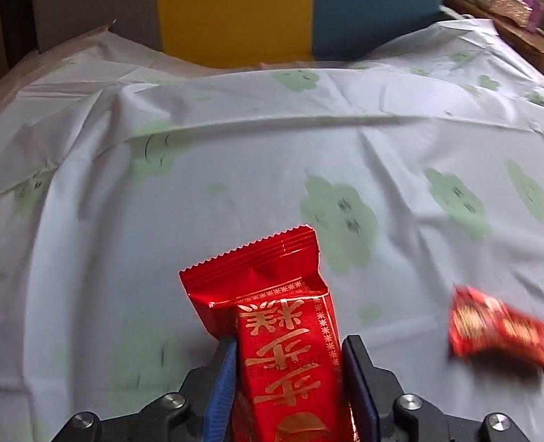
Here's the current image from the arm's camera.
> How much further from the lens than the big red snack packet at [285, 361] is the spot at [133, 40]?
around 0.531m
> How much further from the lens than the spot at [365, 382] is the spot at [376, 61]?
around 0.543m
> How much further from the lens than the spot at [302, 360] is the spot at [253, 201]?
around 0.083m
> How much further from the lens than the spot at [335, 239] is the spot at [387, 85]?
around 0.109m
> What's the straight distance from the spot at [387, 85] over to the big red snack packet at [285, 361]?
around 0.281m
